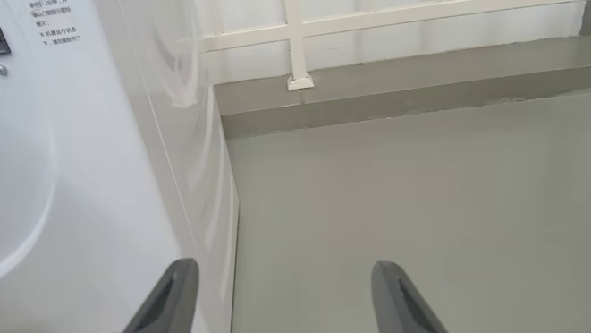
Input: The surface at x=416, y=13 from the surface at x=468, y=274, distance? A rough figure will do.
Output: 67 cm
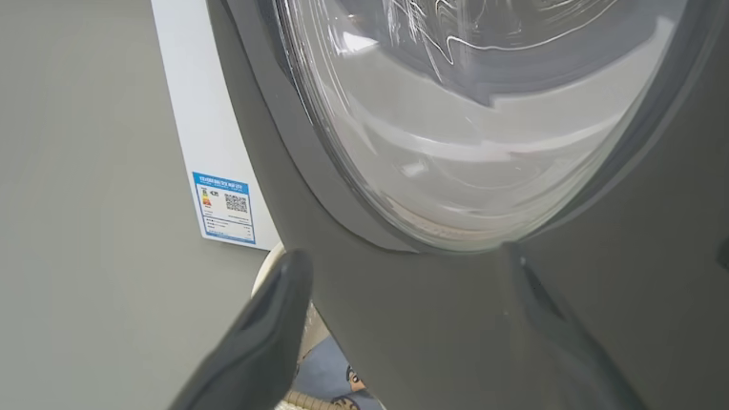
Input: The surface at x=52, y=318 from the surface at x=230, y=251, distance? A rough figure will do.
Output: 19 cm
